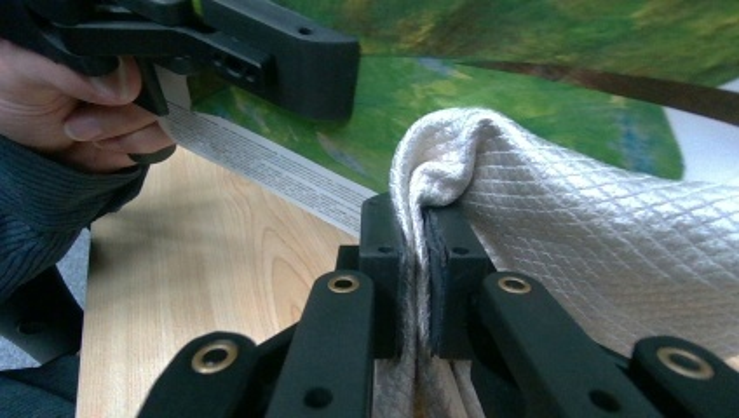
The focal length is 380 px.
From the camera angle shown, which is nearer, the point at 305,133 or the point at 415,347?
the point at 415,347

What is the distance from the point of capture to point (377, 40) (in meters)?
0.079

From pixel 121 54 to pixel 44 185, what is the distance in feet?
0.328

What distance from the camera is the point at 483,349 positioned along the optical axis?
0.072 m

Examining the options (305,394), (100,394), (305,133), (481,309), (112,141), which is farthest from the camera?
(100,394)

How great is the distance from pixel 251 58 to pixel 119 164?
11.9 cm

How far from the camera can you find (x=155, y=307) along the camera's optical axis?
0.776ft

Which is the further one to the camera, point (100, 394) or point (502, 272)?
point (100, 394)

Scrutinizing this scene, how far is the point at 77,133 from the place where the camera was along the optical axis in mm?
133

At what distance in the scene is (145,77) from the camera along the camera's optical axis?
4.07 inches

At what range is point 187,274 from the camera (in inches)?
9.87

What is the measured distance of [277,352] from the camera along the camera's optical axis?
66 mm

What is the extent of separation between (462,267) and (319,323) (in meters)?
0.031

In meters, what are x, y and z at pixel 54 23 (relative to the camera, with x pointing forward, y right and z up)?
(0.078, -0.065, 0.038)

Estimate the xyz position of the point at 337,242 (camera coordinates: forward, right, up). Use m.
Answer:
(0.253, -0.021, -0.023)

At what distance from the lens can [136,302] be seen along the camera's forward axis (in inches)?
9.48

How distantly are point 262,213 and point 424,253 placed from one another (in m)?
0.214

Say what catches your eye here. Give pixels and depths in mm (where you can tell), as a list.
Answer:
- cloth (558, 216)
- green cover (487, 86): 81 mm
